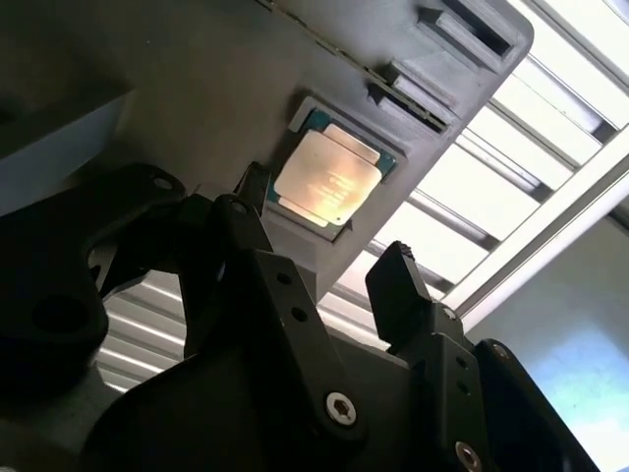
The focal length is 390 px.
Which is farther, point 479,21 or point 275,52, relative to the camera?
point 275,52

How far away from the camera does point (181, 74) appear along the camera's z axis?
0.174 m

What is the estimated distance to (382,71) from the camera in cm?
17.3

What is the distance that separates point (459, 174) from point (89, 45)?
188mm

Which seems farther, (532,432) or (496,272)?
(496,272)

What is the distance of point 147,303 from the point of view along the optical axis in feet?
0.852

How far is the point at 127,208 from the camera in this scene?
3.46 inches

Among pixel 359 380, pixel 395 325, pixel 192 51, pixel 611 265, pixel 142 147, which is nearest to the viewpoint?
pixel 359 380

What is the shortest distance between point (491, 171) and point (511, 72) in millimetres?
53

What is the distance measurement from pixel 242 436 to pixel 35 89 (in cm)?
19.4

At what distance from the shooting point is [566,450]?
82mm

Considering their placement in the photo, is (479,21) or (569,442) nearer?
(569,442)

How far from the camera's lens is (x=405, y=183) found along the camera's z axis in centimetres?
20.2

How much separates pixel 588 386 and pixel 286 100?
2.059 metres

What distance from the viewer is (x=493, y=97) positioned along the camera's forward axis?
0.613 ft

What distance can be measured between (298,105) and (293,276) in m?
0.116

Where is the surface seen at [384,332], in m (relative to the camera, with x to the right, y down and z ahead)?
(0.024, 0.033, 0.131)

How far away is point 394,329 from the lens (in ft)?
0.419

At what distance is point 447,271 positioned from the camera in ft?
0.806

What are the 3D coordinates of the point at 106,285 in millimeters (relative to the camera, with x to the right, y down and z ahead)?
(-48, 12, 90)

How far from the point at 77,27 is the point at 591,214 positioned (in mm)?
277

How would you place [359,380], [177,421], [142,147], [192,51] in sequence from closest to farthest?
[177,421], [359,380], [192,51], [142,147]

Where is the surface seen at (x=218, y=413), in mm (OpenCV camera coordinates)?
(-15, 29, 62)
